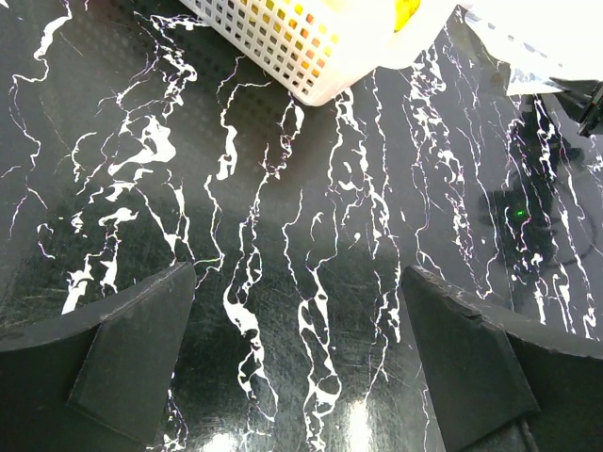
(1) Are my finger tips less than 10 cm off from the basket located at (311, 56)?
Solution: No
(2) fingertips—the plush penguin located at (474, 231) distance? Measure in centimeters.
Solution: I can't answer that: there isn't a plush penguin in the photo.
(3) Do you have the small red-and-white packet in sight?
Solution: No
